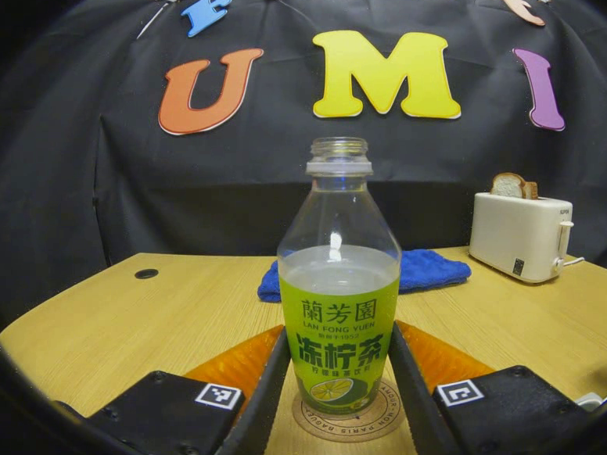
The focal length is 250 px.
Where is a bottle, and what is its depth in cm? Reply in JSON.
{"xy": [339, 282], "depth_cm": 9.7}
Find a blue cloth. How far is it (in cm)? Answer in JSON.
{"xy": [418, 273], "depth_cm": 35.6}
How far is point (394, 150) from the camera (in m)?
0.503
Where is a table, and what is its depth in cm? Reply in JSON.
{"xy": [149, 321], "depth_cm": 23.9}
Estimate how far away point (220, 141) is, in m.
0.508
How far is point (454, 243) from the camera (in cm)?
57.1
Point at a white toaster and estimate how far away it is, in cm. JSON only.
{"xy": [520, 235], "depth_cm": 33.5}
